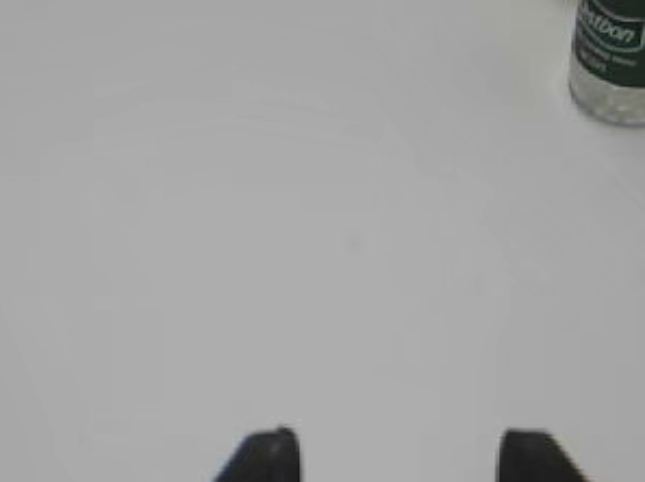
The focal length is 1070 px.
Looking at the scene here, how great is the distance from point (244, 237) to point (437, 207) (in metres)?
0.085

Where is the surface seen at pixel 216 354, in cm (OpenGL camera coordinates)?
(-4.1, -4.4, -42.0)

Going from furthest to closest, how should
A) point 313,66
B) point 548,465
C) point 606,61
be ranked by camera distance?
1. point 313,66
2. point 606,61
3. point 548,465

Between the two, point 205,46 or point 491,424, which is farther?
point 205,46

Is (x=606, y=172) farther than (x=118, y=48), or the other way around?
(x=118, y=48)

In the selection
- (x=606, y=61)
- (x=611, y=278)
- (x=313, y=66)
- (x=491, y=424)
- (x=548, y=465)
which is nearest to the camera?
(x=548, y=465)

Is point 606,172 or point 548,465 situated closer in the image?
point 548,465

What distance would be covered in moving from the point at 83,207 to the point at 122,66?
0.097 meters

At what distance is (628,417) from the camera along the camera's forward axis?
392mm

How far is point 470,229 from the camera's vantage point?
457 millimetres

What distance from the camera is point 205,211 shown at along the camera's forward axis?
18.57 inches

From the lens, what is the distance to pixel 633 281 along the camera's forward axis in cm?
43.4

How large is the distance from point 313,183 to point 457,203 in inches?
2.56

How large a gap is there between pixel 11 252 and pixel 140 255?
5.4 cm

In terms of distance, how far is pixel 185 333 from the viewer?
1.403 ft

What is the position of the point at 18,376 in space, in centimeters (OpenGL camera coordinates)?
(-11.6, -5.2, -41.8)

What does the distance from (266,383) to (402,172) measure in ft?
0.413

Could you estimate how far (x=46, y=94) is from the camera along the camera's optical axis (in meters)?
0.529

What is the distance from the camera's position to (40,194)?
0.483 meters

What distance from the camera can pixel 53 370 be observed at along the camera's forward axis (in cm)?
41.9

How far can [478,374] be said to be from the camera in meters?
0.407

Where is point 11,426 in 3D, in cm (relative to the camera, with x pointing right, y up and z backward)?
(-11.5, -6.9, -40.4)

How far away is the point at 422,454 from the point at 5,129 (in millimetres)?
260
